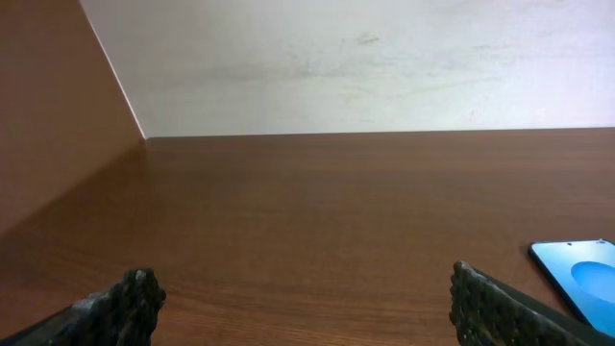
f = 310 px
Q: Find the left/right offset of the phone relative to the tips of the gripper.
[A] right: 24.5cm [B] left: 24.5cm
A: A
Q: Does the TCP fall short of the phone after 20cm along its heading?
[A] No [B] Yes
A: A
